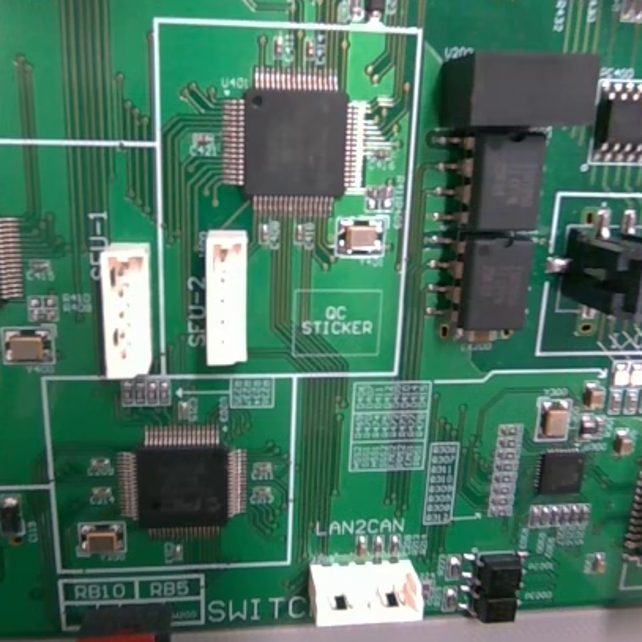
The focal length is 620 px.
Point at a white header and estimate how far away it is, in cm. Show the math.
Pixel: (365, 592)
Endpoints: (310, 595), (422, 591)
Size in the image = √((422 − 310)² + (595 − 591)²) = 112 px
True size ≈ 1.3 cm
Distance = focal length × true size ÷ size in the image = 620 × 1.3 ÷ 112 = 7.2 cm
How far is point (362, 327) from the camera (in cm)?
6.6
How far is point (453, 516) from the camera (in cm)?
7.3
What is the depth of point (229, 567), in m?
0.072
